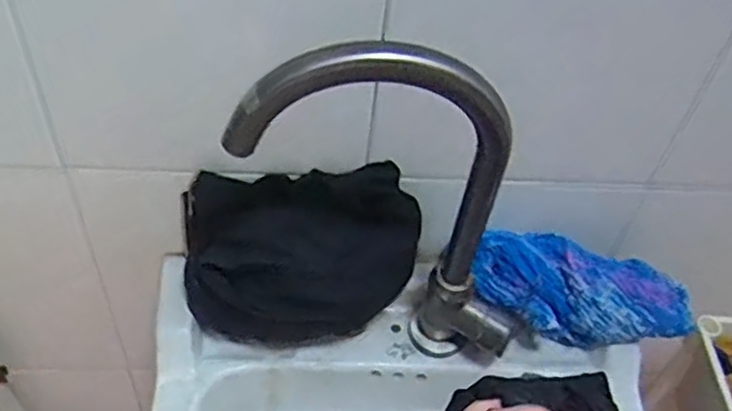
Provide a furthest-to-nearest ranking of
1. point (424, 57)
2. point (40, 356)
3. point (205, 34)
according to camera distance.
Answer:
point (40, 356)
point (205, 34)
point (424, 57)

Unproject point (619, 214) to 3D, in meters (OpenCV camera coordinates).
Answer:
(0.249, 0.009, 0.706)

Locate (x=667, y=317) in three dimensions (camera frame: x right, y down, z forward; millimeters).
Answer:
(272, 102, 644)

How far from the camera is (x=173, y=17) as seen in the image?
514 mm

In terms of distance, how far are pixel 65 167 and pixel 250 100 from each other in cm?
25.8

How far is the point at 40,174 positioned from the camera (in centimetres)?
61.5

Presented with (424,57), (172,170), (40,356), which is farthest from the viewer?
(40,356)

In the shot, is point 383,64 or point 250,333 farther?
point 250,333

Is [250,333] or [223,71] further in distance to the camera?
[250,333]

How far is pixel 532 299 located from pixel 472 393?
0.700 ft

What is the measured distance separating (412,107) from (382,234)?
0.386 ft

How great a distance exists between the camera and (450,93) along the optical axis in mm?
433

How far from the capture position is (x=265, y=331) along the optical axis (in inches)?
25.34

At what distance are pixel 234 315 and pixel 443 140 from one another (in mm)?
238

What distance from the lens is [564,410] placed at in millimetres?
431

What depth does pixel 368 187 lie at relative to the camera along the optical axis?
618 millimetres

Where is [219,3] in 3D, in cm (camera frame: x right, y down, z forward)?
(-10.4, -14.4, 50.9)

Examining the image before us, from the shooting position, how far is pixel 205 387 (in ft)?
2.080

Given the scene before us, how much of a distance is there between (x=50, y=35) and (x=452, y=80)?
300mm

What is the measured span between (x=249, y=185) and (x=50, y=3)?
0.201 meters

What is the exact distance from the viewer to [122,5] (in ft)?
1.663

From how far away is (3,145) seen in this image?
590 millimetres
